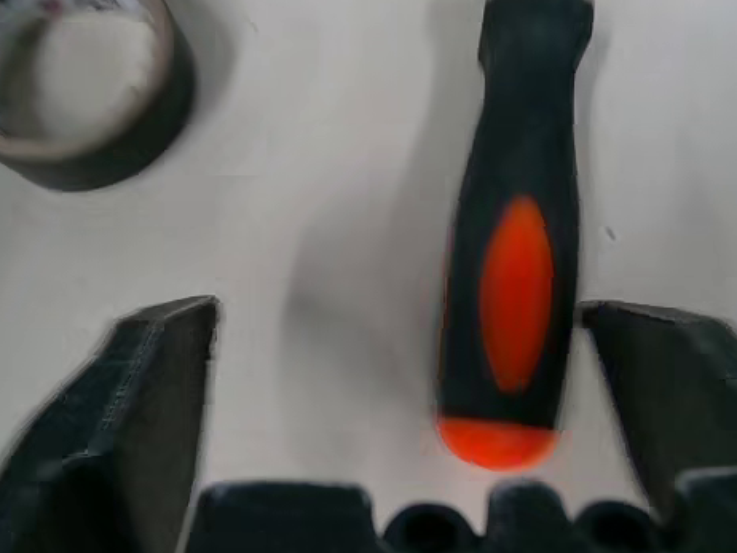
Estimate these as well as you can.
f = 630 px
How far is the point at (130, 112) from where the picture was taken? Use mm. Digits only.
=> 127
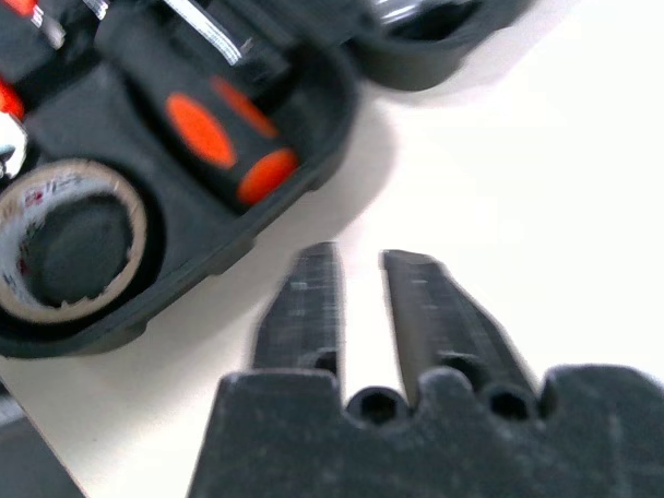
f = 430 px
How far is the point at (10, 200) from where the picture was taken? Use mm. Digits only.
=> 154
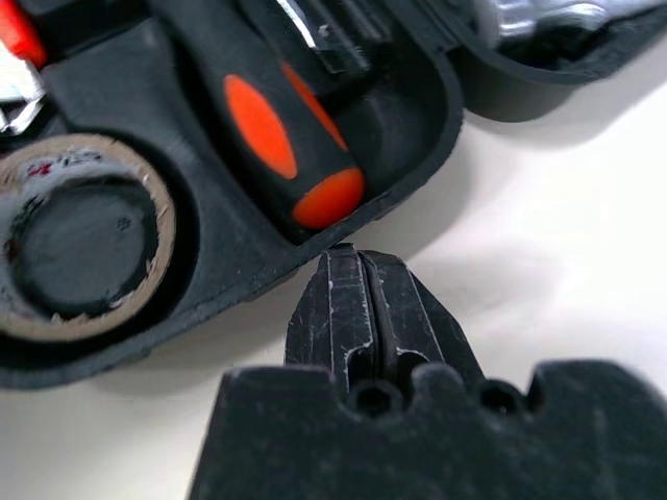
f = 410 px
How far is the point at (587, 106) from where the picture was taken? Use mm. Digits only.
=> 143
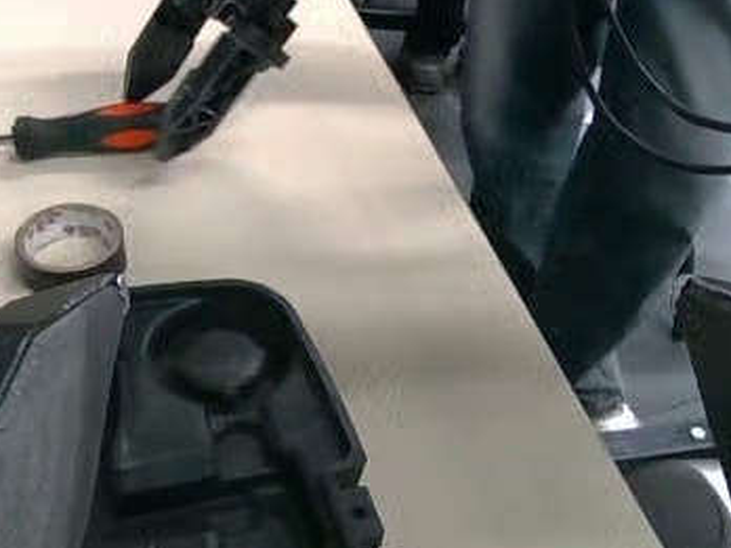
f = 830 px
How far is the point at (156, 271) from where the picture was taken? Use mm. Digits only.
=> 377
